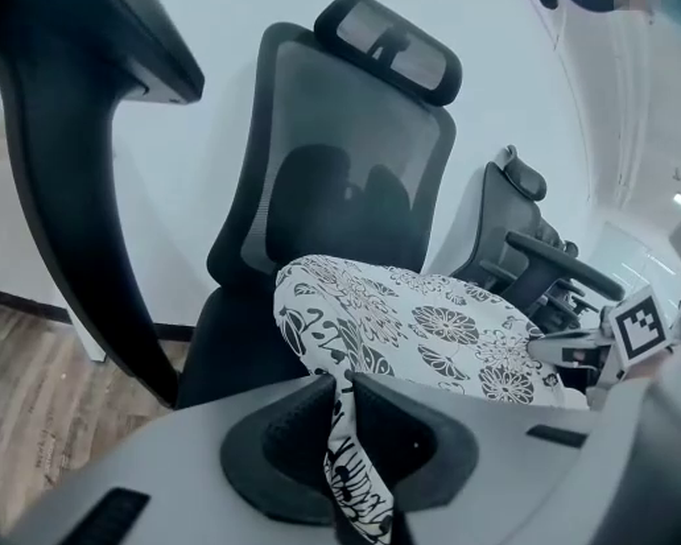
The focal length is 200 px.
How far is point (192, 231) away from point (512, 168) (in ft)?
3.953

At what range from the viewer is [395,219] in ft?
1.434

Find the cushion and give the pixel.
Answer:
(430,330)

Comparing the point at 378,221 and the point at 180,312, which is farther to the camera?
the point at 180,312

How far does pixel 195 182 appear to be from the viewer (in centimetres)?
40.2

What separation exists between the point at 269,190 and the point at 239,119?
0.252 metres

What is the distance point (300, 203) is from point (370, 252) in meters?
0.185

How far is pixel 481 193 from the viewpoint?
2.448 feet

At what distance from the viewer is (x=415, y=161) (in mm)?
433

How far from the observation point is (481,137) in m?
0.611

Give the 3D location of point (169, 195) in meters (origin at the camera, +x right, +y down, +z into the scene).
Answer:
(-0.421, -0.193, 0.389)

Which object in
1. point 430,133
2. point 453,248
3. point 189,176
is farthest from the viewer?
point 453,248

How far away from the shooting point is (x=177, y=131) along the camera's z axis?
1.066 feet

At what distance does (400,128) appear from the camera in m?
0.402

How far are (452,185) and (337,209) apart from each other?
0.564 metres

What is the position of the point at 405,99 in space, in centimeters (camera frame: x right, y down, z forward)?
(16.0, -42.4, 39.0)

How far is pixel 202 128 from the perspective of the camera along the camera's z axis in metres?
0.347

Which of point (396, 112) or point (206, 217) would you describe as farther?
point (206, 217)
